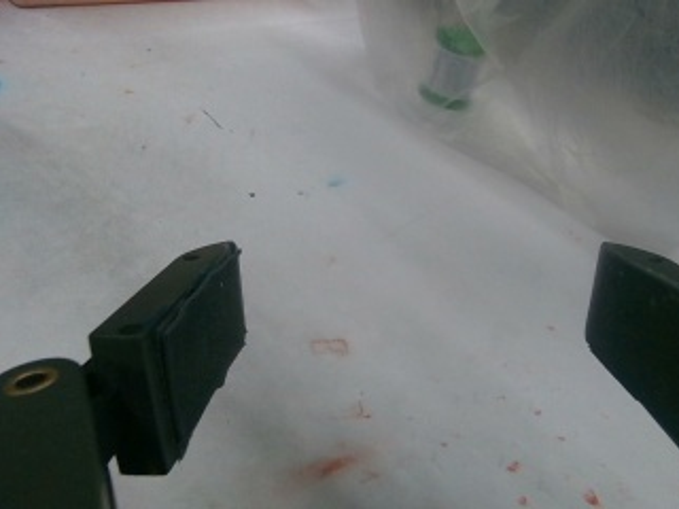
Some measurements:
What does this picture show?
A dark two-jawed gripper is held open over a stained white surface, with translucent plastic toward the back.

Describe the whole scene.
Two dark gripper jaws reach in from the left and right above a pale surface marked with reddish spots and a few bluish stains. At the upper right, a green and grey object is seen by or through a sheet of translucent plastic. Nothing is held between the jaws.

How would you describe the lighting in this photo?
Dim and uneven

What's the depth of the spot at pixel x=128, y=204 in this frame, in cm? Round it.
21 centimeters

